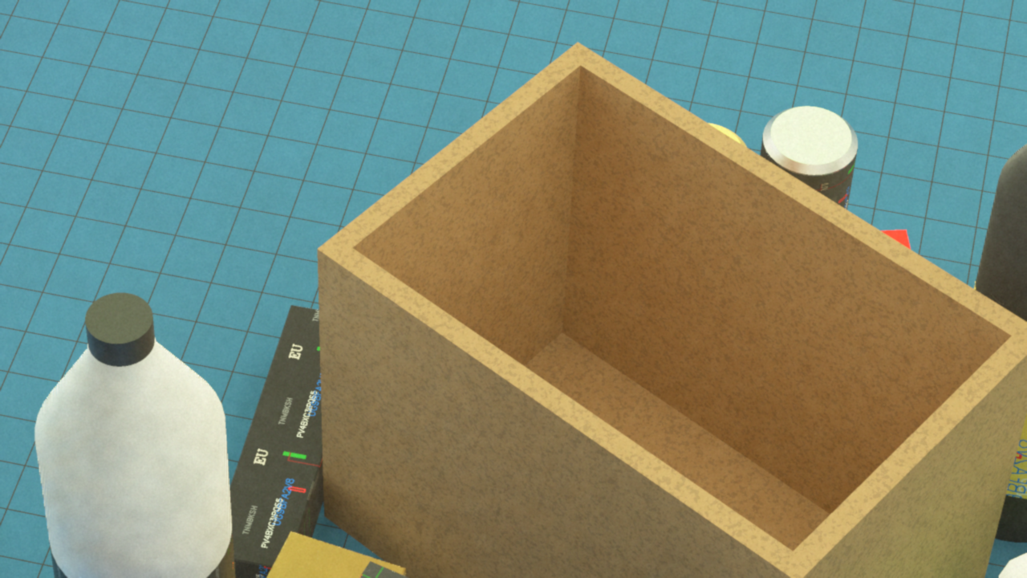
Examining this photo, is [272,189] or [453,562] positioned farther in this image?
[272,189]

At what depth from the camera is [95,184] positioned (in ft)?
5.929

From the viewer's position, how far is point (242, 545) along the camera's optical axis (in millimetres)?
1585

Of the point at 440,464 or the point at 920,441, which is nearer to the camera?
the point at 920,441

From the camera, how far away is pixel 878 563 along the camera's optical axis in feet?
4.738

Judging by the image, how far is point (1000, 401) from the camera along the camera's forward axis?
4.789 feet

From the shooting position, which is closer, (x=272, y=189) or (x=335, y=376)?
(x=335, y=376)

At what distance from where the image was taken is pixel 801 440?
163.4 cm

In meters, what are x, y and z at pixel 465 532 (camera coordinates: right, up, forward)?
(-0.025, -0.126, 1.548)

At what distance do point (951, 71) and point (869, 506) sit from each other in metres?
0.570

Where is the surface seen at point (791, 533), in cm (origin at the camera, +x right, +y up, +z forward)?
(15.3, -13.4, 164.8)

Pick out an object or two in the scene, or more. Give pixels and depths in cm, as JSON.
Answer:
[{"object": "bottle", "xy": [134, 457], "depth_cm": 135.3}]

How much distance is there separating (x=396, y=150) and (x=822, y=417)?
362 millimetres

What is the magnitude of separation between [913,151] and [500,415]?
1.605 feet

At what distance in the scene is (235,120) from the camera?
6.058 feet

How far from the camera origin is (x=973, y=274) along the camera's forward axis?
1.782 metres

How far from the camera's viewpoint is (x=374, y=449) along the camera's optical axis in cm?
156.4

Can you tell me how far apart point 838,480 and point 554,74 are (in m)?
0.274
